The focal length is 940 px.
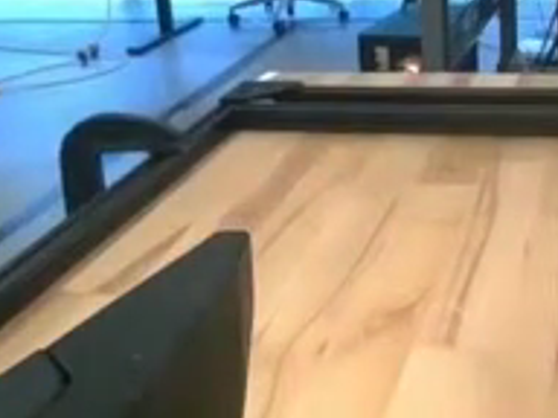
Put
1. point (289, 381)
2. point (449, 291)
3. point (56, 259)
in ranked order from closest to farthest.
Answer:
point (289, 381) → point (449, 291) → point (56, 259)

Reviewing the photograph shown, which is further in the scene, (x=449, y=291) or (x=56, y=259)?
(x=56, y=259)

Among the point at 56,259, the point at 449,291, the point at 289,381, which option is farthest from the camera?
the point at 56,259

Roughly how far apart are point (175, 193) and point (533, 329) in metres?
0.315

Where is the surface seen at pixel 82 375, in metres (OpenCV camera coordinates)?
(-0.014, 0.012, 0.072)

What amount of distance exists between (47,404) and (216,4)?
4.994 meters

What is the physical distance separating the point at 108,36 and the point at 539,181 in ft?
14.093

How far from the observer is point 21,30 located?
4.977m

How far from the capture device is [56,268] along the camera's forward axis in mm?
590

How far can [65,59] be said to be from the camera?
4442 millimetres

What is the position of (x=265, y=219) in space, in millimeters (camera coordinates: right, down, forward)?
(-7, 6, 645)

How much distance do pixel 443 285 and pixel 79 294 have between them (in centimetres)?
21.1

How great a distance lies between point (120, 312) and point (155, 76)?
4071 millimetres

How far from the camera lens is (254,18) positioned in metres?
4.768

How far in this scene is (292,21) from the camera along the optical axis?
4.563 meters

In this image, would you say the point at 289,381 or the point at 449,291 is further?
the point at 449,291

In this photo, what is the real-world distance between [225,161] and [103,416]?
69.7cm

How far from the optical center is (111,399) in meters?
0.068

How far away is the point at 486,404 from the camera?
42.7cm

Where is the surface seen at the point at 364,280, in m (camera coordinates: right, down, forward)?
(0.050, 0.040, 0.549)

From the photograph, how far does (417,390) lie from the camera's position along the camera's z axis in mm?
443

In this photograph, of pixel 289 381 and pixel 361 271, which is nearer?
pixel 289 381

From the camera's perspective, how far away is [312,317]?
1.693 feet
